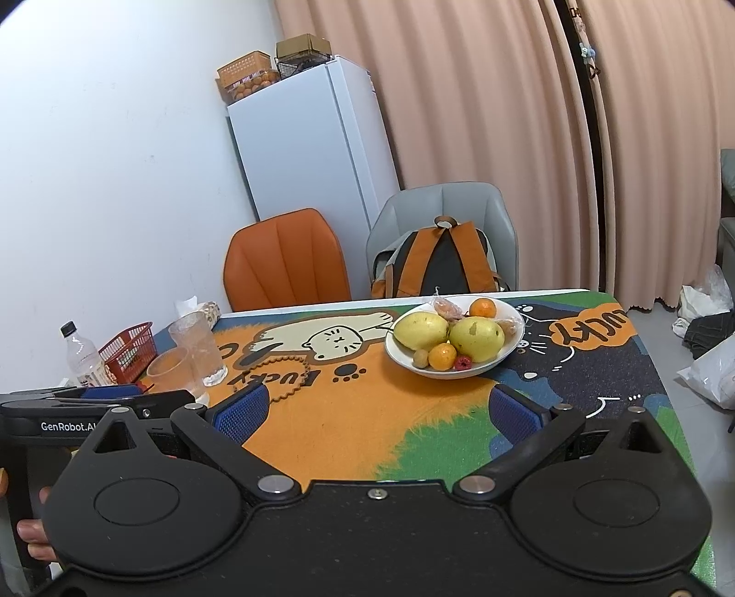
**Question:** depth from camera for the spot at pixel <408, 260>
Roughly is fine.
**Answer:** 94 cm

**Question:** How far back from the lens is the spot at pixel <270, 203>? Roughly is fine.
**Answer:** 134 cm

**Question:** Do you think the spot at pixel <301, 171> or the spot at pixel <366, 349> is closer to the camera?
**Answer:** the spot at pixel <366, 349>

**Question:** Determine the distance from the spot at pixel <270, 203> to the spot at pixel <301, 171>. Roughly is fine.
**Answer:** 20 cm

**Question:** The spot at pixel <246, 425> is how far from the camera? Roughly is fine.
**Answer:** 11 cm

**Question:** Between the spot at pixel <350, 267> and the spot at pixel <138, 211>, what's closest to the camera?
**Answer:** the spot at pixel <138, 211>

